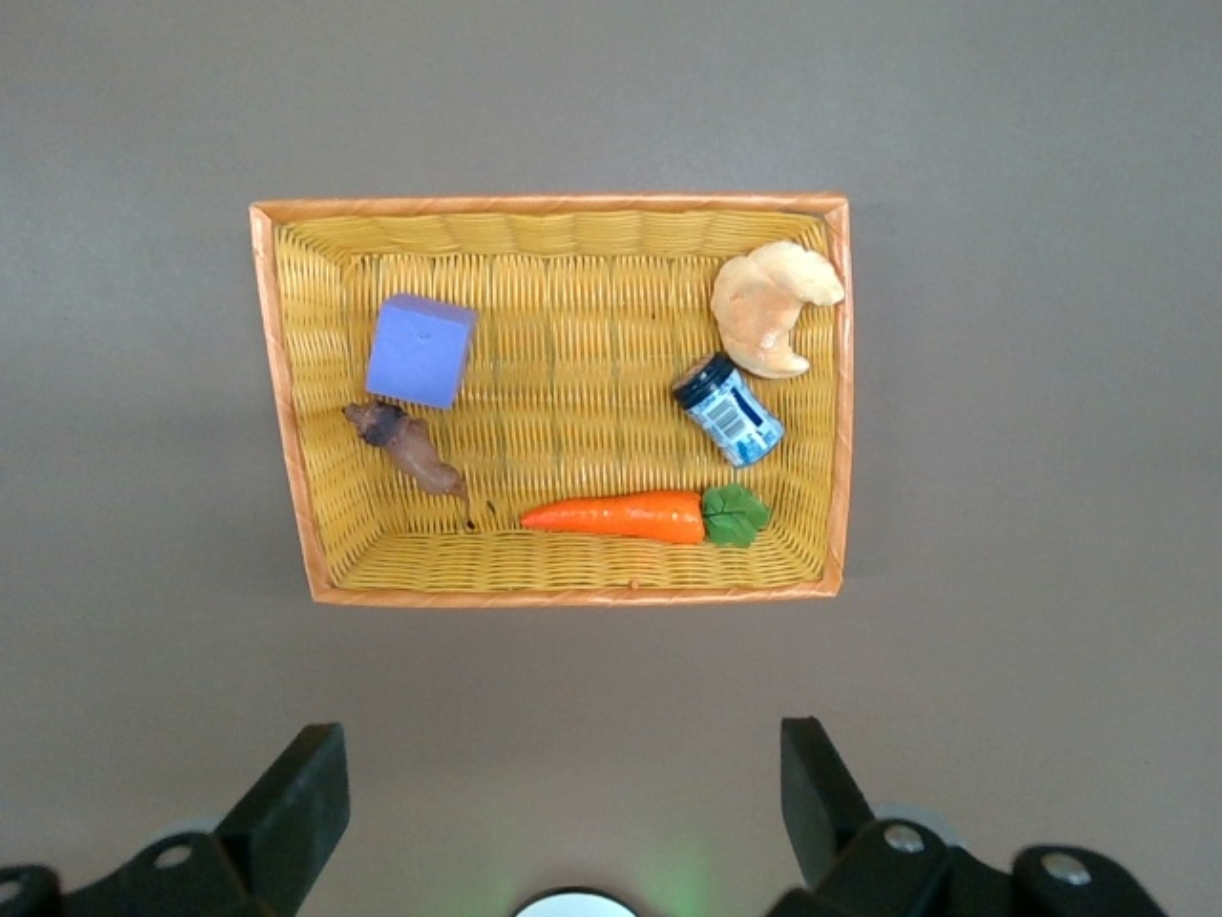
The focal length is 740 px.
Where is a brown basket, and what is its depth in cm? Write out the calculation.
Position in the image: (587, 287)
Endpoints: (277, 406), (850, 394)
Size in pixels = √((850 - 277)² + (406 - 394)²) = 573 px
True size ≈ 39.0 cm
Depth = focal length × true size / size in pixels = 740 × 39.0 / 573 = 50.4 cm
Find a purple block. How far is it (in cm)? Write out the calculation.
Position in the image: (422, 339)
Endpoints: (408, 400), (431, 301)
Size in pixels = √((431 - 408)² + (400 - 301)²) = 102 px
True size ≈ 6.9 cm
Depth = focal length × true size / size in pixels = 740 × 6.9 / 102 = 50.1 cm
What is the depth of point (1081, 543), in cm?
60.0
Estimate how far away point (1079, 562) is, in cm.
60.4
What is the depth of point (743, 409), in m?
0.53
